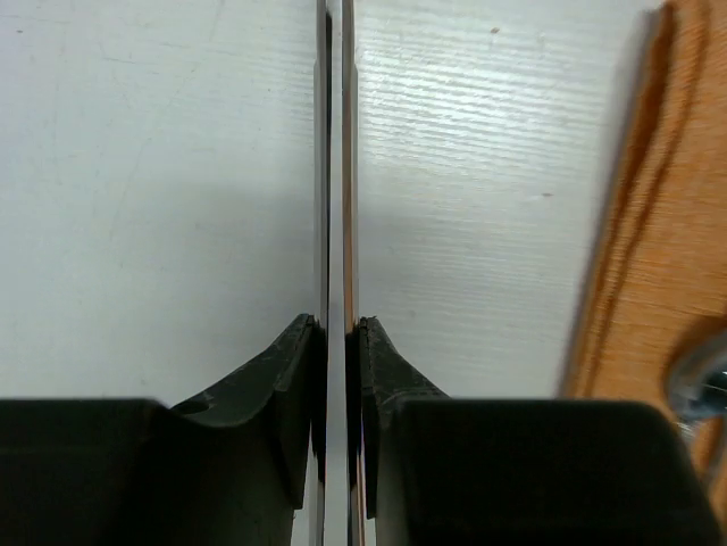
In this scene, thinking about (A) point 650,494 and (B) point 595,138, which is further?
(B) point 595,138

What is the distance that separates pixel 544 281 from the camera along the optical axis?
0.187 m

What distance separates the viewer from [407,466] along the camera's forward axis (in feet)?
0.117

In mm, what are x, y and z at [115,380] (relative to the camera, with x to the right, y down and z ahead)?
(-110, 47, 203)

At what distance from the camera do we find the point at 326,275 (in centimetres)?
18.9

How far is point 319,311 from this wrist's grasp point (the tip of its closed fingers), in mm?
44

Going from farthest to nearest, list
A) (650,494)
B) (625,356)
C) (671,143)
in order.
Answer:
(625,356), (671,143), (650,494)

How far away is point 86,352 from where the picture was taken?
0.201m

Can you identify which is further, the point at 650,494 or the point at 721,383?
the point at 721,383

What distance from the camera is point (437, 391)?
0.085m

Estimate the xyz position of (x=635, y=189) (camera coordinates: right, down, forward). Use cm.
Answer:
(10.8, -3.4, 17.0)

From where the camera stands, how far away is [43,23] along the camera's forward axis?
0.557 feet

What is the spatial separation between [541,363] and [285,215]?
0.128 meters

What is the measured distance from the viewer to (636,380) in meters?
0.190

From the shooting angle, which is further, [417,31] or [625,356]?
[625,356]

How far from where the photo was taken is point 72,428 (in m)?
0.033

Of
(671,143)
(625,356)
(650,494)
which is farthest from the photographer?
(625,356)

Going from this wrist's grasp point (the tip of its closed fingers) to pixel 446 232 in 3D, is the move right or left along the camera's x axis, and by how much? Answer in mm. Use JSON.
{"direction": "right", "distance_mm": 43}

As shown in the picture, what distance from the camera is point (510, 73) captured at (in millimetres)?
168

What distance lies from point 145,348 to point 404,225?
5.00 inches

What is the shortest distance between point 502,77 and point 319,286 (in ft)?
0.357

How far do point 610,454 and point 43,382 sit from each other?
0.241 metres

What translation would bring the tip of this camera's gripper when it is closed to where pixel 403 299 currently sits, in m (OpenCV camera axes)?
(0.026, -0.007, 0.041)

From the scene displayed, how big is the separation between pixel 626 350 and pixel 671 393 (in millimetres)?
29

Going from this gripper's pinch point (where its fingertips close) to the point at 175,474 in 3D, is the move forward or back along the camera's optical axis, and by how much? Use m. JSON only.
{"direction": "back", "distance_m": 0.104}

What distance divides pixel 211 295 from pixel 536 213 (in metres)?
0.140

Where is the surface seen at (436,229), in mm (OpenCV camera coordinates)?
(34, -20, 183)
